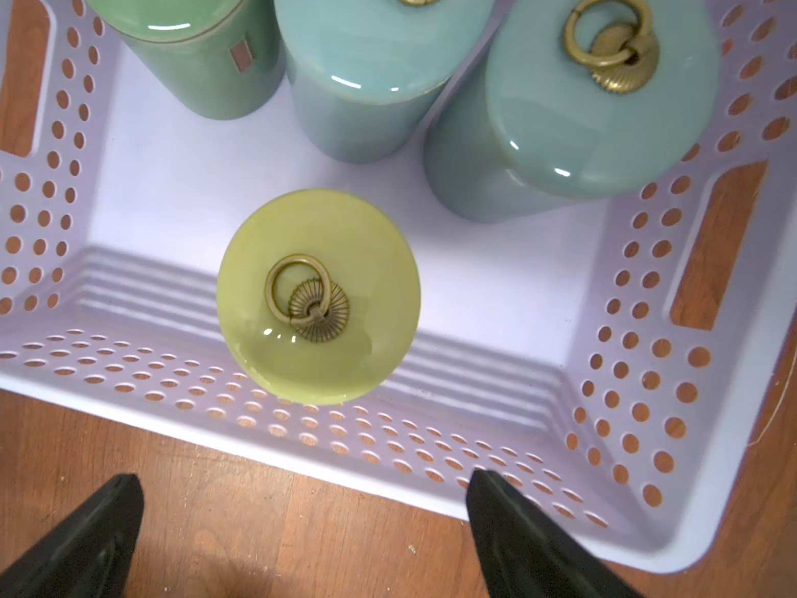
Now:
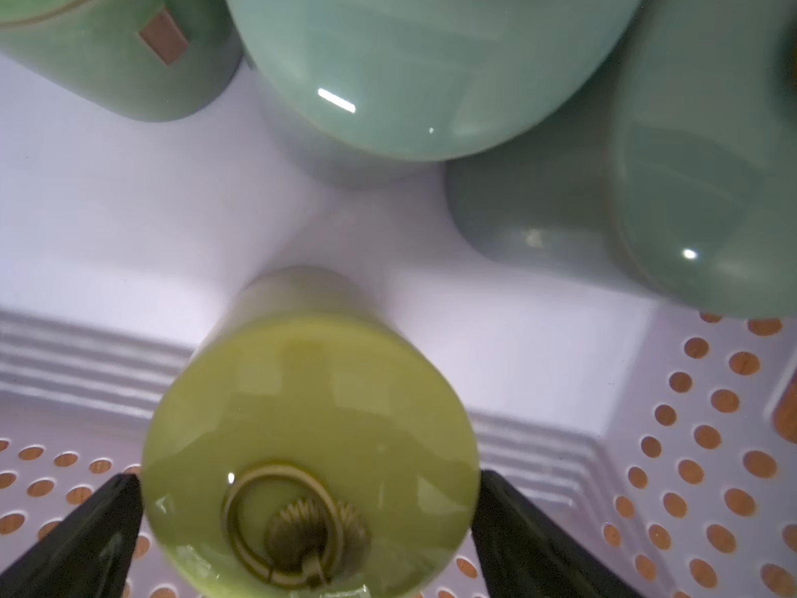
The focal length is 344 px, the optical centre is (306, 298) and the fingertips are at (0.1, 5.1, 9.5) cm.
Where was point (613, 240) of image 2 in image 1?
[516, 169]
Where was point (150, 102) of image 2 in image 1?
[221, 103]
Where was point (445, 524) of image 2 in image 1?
[396, 310]
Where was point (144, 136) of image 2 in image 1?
[213, 131]
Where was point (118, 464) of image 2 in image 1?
[180, 358]
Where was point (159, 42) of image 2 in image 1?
[238, 57]
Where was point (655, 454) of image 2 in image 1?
[598, 365]
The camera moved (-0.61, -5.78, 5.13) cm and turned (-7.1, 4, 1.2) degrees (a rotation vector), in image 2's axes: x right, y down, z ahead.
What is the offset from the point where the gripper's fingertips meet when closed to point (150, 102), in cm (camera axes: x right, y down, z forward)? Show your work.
Same point in image 1: (221, 103)
Lens distortion: small, but non-square pixels can throw off triangulation
Depth ≈ 11.7 cm
Right of the camera ≈ -5.3 cm
Down from the camera ≈ -6.2 cm
Offset = (right, down, depth) − fingertips = (-5.3, -6.2, 11.7) − (0.1, 5.1, 9.5) = (-5.4, -11.3, 2.2) cm
Would the fingertips close on that exact spot? no
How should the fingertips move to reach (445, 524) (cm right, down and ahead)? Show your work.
Same point in image 1: (396, 310)
Lens distortion: small
Corrected for the turn = (396, 310) rotated by (7.1, -4, -1.2) degrees = (371, 266)
Parallax in y = 266 − 524 = -258 px
Pixels from centre = 266 − 298 = -32 px
Depth = (focal length × move down − pixels from centre × move ahead) / parallax = (344 × (-5.78) − (-32) × 5.13) / (-258) = (-1988.32 − (-164.16)) / (-258) = -1824.16 / (-258) = 7.1 cm
Right of the camera ≈ 2.9 cm
Down from the camera ≈ 4.4 cm
Offset = (right, down, depth) − fingertips = (2.9, 4.4, 7.1) − (0.1, 5.1, 9.5) = (2.8, -0.7, -2.4) cm
Would the fingertips close on that exact spot? maybe
